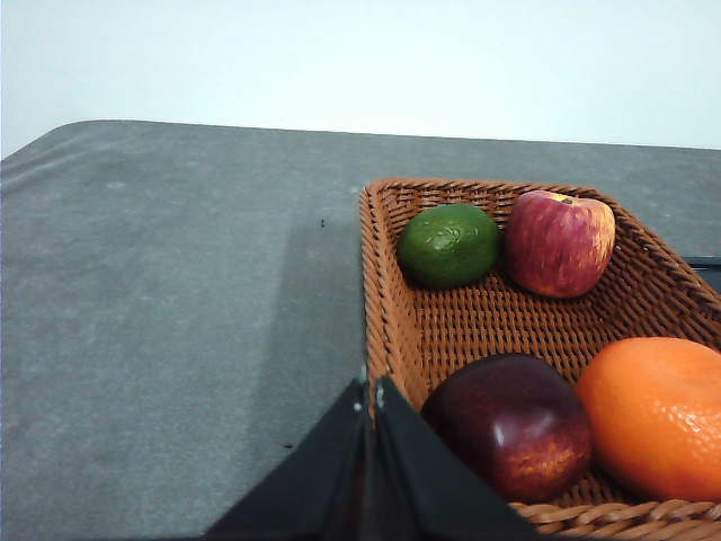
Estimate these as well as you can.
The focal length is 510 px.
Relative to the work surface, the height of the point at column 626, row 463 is 4 centimetres.
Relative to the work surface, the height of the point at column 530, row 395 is 7 centimetres.
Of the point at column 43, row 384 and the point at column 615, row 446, the point at column 615, row 446 is higher.
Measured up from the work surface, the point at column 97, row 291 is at 0 centimetres.
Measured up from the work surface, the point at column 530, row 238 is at 6 centimetres.
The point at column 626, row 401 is 6 centimetres above the work surface.
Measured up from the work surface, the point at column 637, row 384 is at 7 centimetres.
